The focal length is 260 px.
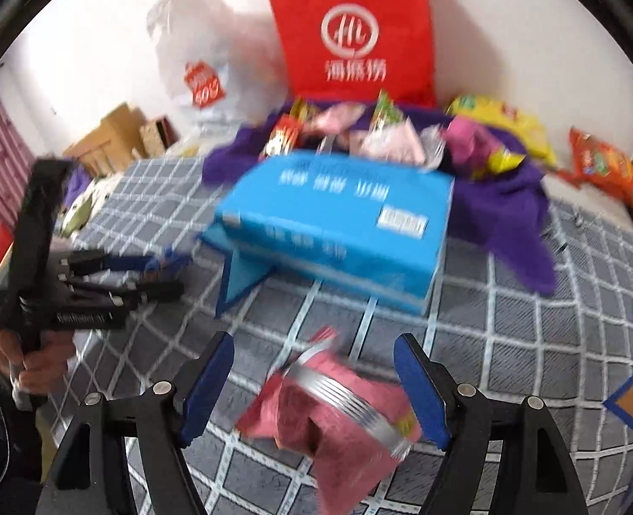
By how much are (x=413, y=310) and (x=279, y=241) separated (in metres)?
0.096

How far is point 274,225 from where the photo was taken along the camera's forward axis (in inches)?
6.17

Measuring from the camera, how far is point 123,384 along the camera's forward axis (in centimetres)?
14.9

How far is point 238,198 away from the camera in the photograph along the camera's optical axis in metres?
0.179

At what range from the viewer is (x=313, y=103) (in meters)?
0.369

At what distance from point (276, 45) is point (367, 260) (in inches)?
18.94

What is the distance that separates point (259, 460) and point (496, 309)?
178mm

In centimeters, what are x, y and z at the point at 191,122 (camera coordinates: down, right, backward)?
(-29.0, -26.3, -45.6)

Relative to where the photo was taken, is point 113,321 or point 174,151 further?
point 174,151

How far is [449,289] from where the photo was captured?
167mm

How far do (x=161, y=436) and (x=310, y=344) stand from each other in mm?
119

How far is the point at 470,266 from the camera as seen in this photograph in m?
0.175

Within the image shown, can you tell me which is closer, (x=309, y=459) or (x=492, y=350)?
(x=309, y=459)

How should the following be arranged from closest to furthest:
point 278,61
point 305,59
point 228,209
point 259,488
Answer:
point 259,488
point 228,209
point 305,59
point 278,61

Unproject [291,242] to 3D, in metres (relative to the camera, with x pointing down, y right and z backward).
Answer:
(-0.009, -0.015, -0.160)

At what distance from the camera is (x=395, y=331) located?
15.5 centimetres

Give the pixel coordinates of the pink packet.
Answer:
[333, 420]

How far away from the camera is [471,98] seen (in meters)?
0.294
